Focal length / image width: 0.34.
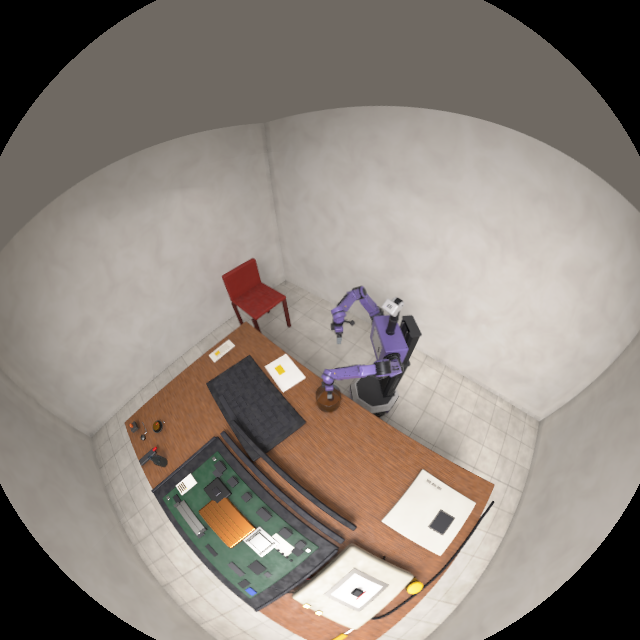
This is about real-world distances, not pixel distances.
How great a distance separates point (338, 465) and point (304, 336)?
1932mm

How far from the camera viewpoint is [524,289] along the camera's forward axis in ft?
4.283

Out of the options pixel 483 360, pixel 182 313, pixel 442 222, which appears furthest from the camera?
pixel 182 313

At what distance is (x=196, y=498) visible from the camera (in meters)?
0.948

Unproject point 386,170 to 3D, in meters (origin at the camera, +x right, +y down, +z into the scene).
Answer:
(0.614, -1.380, 1.605)

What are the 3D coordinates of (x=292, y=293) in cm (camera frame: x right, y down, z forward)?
(-46.4, -44.7, 361.6)

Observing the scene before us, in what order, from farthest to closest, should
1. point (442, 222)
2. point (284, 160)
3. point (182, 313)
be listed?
point (182, 313), point (284, 160), point (442, 222)

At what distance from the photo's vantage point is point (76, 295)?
4.001 feet

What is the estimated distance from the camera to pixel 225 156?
1.913 m

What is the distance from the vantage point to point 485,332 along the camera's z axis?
1.835 meters

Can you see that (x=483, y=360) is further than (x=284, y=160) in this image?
No

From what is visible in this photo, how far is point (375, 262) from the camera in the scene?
2.377 metres

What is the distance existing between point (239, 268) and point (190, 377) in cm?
142.2

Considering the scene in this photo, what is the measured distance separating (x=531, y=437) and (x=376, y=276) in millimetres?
3063

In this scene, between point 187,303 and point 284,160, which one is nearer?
point 284,160

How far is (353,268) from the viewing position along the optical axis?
2.662m

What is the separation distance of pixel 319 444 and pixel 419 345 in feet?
6.351

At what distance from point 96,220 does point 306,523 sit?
308.2 centimetres

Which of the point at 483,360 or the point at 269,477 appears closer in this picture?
the point at 269,477

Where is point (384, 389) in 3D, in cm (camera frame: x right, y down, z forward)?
(63.7, 68.7, 200.3)

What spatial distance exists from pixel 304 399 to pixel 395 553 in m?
1.325

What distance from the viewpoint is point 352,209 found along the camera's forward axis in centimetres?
213.3

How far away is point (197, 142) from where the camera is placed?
1.553 m
